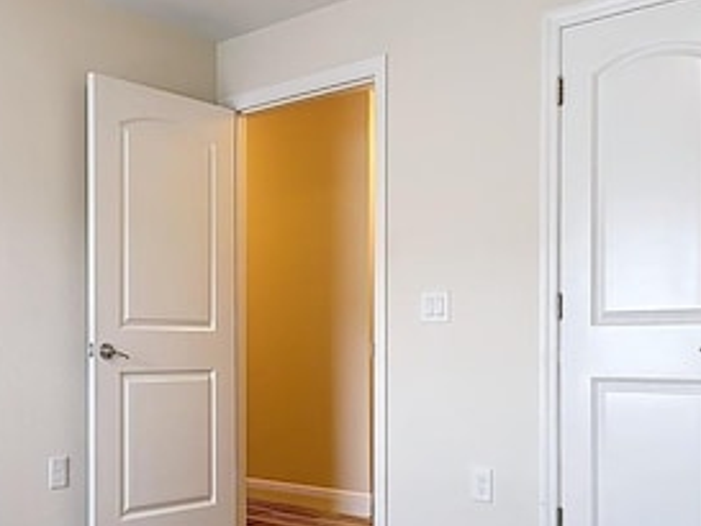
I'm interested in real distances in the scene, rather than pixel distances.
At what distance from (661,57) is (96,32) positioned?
2.20m

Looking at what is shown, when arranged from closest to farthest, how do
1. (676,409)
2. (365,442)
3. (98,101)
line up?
(676,409)
(98,101)
(365,442)

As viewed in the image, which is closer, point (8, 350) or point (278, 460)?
point (8, 350)

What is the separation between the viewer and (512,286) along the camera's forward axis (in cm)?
339

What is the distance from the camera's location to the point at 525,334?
335cm

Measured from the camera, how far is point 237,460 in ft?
13.8

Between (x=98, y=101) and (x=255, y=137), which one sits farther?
(x=255, y=137)

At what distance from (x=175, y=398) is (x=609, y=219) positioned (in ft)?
6.26

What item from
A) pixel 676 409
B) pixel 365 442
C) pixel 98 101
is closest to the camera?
pixel 676 409

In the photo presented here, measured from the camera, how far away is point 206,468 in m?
4.01

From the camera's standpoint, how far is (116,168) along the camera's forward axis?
3704 mm

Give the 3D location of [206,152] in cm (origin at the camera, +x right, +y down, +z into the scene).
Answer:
(-67, -50, 413)

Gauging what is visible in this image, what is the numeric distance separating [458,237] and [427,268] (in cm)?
17

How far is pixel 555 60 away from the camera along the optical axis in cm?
337

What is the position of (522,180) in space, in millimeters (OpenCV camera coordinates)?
(599, -286, 3400)

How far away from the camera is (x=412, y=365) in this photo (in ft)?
11.9

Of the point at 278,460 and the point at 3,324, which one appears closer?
the point at 3,324

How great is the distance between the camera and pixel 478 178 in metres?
3.51

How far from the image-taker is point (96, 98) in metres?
3.64

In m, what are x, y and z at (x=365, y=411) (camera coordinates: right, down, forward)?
(0.07, 0.87, 5.24)

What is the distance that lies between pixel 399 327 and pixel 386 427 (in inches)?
16.0

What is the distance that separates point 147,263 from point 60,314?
0.45 meters

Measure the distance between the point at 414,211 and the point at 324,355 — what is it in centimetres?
201
